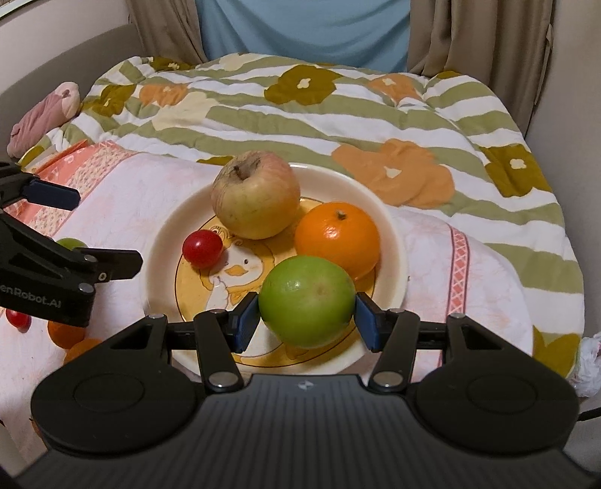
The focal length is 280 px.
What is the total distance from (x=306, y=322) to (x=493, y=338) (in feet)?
0.251

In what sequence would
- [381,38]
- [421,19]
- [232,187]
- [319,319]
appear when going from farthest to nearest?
[381,38], [421,19], [232,187], [319,319]

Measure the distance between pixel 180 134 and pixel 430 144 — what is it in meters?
0.708

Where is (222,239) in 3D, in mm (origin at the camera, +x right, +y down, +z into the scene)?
(-73, 6, 242)

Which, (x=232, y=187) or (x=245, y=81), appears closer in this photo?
(x=232, y=187)

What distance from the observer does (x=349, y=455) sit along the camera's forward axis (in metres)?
0.036

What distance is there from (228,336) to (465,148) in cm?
69.5

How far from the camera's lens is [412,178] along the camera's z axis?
0.557 metres

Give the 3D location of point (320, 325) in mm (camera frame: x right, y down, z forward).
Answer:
(7, 40, 119)

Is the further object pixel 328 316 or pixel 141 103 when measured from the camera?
pixel 141 103

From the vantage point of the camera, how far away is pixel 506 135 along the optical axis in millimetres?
644

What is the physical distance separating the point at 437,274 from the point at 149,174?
1.163 ft

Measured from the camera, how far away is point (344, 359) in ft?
0.477

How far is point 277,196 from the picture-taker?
0.657 ft

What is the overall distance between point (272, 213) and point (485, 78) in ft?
3.836

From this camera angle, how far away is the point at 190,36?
1170mm

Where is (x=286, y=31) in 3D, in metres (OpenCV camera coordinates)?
(-0.098, -1.038, 1.174)

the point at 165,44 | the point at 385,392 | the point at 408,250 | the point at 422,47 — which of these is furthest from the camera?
the point at 165,44

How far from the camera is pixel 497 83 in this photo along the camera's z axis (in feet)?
2.844

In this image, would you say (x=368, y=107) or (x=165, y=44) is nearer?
(x=368, y=107)

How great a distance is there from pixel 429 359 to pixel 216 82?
1120mm

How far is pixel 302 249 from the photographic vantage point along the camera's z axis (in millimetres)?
197

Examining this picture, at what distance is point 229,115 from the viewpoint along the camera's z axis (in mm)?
757
